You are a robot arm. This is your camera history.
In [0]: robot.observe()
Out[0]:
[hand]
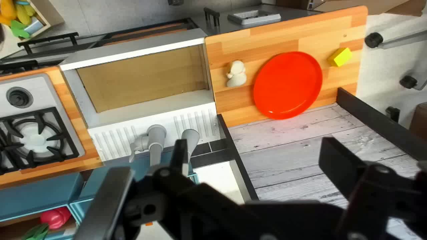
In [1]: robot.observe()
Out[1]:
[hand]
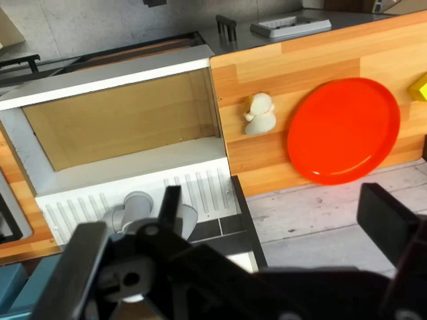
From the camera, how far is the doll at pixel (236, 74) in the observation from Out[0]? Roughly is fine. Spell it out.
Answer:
sixty centimetres
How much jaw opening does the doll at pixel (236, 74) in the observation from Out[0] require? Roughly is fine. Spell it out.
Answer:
four centimetres
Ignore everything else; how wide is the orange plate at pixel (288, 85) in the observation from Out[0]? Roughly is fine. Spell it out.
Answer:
nineteen centimetres
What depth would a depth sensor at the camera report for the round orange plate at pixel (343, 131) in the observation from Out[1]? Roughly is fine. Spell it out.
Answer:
fifty-five centimetres
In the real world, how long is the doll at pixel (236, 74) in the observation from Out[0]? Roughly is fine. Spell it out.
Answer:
six centimetres
